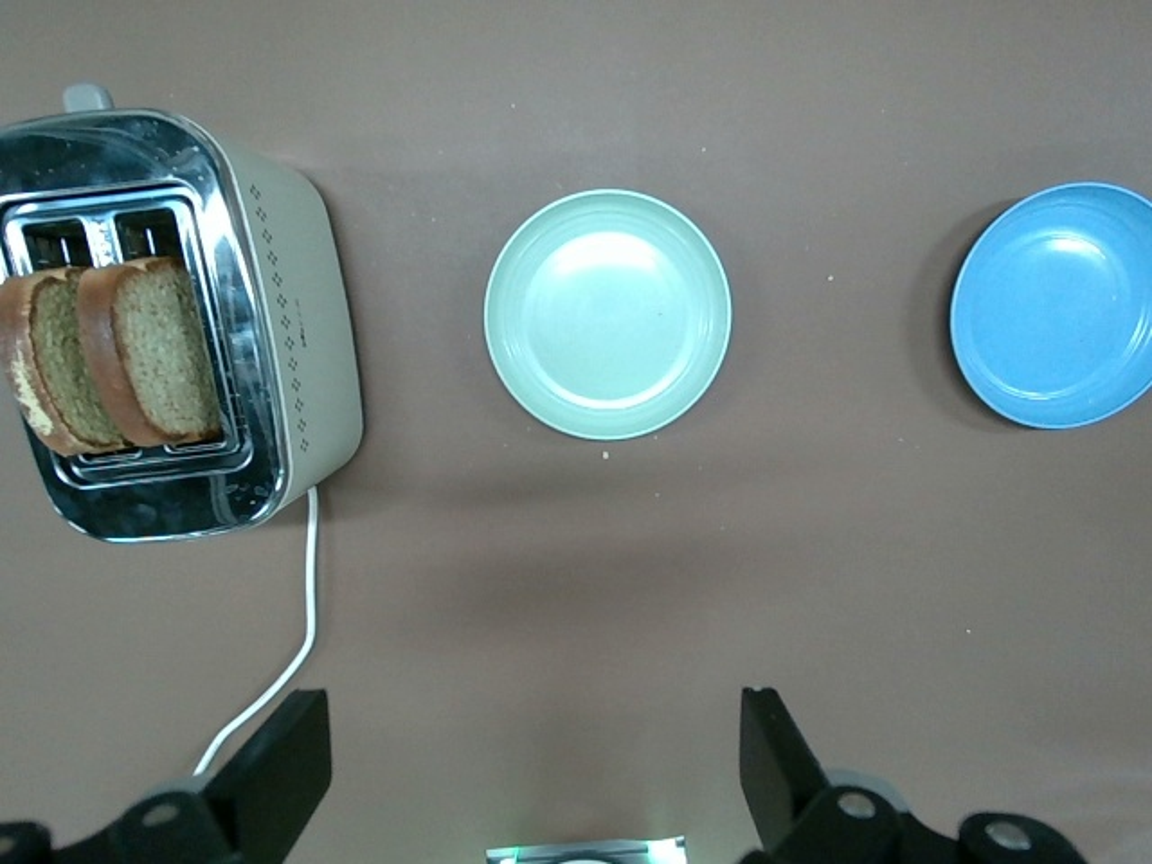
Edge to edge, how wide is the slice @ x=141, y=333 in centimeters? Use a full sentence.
The real width of the slice @ x=141, y=333 is roughly 7 cm.
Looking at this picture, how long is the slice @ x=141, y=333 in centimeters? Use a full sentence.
The estimated length of the slice @ x=141, y=333 is 10 cm.
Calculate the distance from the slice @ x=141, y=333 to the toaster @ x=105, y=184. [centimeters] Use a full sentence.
A string stretched from the slice @ x=141, y=333 to the toaster @ x=105, y=184 would measure 9 cm.
